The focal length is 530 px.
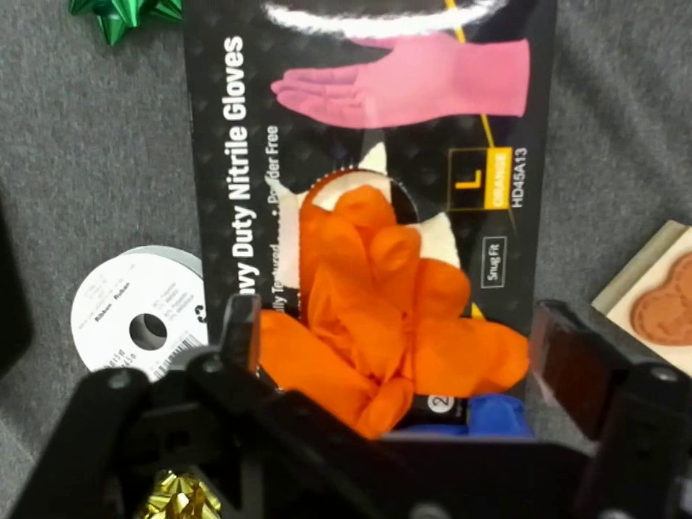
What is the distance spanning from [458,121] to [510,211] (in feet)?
0.122

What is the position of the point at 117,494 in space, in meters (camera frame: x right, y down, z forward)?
(-0.035, 0.036, 0.079)

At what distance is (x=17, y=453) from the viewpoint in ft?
1.001

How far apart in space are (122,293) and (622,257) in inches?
9.52

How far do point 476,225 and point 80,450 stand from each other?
15.0 cm

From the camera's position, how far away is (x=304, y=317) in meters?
0.205

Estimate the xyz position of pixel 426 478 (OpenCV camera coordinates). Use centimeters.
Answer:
(1.2, 3.3, 8.0)

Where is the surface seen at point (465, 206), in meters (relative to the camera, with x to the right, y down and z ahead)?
(0.043, -0.019, 0.194)

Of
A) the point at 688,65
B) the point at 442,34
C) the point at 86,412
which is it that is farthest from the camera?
the point at 688,65

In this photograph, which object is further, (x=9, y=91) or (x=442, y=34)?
(x=9, y=91)

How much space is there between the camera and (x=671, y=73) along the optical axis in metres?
0.236

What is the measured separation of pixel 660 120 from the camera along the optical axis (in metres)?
0.240

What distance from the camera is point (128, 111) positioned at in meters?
0.254

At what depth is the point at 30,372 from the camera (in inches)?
11.48

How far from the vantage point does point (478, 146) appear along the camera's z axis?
0.624ft

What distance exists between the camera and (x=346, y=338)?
19.6 cm

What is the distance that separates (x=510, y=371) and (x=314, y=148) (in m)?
0.109

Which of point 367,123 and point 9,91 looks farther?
point 9,91

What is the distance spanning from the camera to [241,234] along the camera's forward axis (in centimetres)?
20.4

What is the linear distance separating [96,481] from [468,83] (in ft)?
0.539

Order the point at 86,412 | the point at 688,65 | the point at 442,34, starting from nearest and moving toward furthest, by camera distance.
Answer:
the point at 86,412, the point at 442,34, the point at 688,65

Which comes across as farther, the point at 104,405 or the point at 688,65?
the point at 688,65

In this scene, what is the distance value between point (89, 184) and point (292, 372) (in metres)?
0.151
